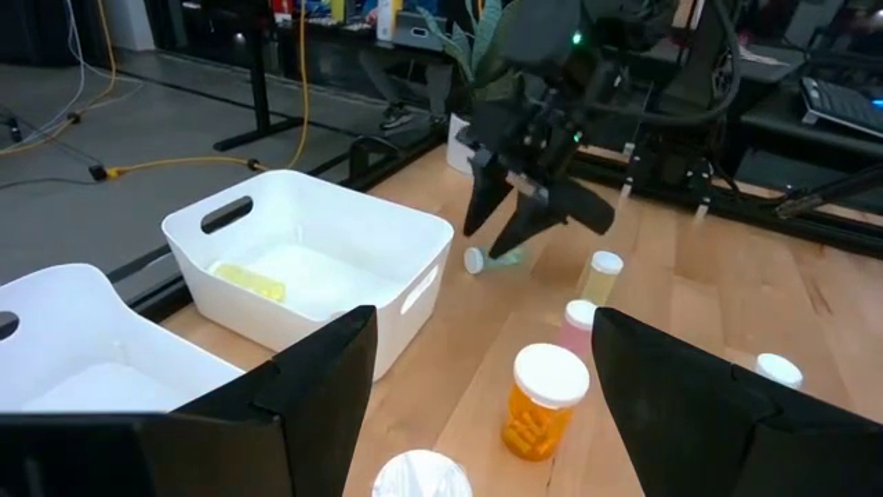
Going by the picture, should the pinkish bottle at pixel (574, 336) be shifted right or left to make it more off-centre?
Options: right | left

right

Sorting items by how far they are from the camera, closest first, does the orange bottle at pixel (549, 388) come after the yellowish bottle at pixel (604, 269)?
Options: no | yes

no

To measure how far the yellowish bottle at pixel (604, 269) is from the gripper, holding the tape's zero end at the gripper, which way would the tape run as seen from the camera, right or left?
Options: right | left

right

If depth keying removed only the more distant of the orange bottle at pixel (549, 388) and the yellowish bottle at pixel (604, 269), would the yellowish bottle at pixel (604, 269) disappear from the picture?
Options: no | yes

yes

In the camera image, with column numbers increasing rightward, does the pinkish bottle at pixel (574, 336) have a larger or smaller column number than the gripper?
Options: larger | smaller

larger

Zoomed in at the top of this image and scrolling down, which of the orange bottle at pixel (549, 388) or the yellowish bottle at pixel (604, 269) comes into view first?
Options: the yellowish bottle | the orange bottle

the yellowish bottle

